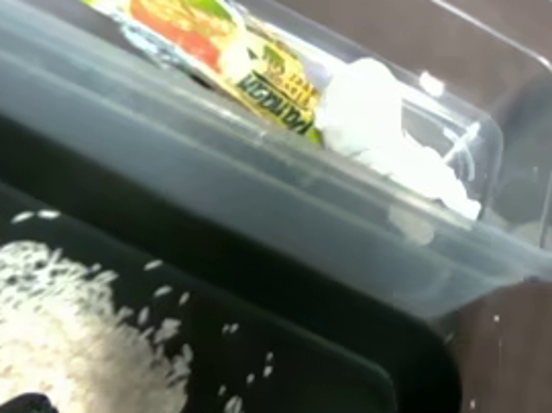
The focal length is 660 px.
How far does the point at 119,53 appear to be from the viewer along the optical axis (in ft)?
0.67

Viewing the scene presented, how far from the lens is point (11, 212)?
282 millimetres

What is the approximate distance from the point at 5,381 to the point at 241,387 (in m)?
0.09

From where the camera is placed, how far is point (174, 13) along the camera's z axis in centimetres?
32.4

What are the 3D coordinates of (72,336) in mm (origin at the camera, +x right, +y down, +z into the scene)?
(-76, 50, 265)

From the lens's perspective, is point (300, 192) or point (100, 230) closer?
point (300, 192)

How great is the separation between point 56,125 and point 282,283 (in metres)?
0.11

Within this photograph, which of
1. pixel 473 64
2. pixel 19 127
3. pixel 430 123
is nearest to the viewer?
pixel 19 127

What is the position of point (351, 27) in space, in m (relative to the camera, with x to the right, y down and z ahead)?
(0.039, -0.091, 0.333)

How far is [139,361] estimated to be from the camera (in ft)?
0.88

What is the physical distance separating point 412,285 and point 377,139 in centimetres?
6.4

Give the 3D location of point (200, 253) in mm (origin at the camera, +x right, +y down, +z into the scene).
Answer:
(-30, 19, 279)

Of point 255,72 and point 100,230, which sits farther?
point 255,72

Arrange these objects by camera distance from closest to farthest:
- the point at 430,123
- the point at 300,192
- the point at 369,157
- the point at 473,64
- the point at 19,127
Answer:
the point at 300,192 → the point at 19,127 → the point at 369,157 → the point at 473,64 → the point at 430,123

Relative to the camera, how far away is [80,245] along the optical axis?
0.28 meters

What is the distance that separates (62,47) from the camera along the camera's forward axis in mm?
208

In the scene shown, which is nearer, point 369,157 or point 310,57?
point 369,157

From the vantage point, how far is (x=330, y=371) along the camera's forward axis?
11.13 inches

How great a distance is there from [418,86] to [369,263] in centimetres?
13.4

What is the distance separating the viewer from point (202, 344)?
0.28 meters

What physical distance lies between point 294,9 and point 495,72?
108 millimetres

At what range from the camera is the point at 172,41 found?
31.9 centimetres

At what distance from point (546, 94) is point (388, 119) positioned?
0.08m
